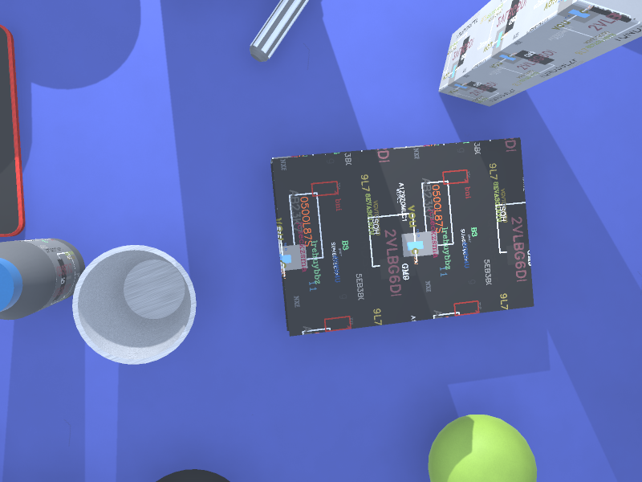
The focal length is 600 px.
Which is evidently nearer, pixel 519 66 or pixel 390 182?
pixel 519 66

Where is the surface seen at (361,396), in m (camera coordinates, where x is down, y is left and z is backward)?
(0.119, -0.031, -0.459)

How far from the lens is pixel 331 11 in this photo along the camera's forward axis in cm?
44.8

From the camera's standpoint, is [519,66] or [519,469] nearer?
[519,66]

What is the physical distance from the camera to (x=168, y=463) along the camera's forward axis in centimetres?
44.1

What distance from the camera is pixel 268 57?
0.432m

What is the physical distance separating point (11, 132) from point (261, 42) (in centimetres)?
18.3

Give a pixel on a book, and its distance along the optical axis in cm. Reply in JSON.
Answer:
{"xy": [401, 234], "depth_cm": 43.7}

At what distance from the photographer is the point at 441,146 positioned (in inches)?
17.29

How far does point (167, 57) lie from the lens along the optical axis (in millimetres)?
432

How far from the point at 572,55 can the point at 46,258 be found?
0.323 m

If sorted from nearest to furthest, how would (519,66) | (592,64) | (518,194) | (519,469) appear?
(519,66)
(519,469)
(518,194)
(592,64)

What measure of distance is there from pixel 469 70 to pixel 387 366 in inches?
8.85

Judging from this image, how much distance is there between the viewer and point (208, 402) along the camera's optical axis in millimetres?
443

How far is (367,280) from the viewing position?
434 millimetres

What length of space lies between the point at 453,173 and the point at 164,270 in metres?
0.222

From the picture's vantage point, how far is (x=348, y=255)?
43.2cm

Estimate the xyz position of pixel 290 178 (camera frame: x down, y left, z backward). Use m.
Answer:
(-0.044, 0.022, -0.424)

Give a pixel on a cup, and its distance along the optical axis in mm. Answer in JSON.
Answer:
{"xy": [134, 304], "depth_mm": 430}
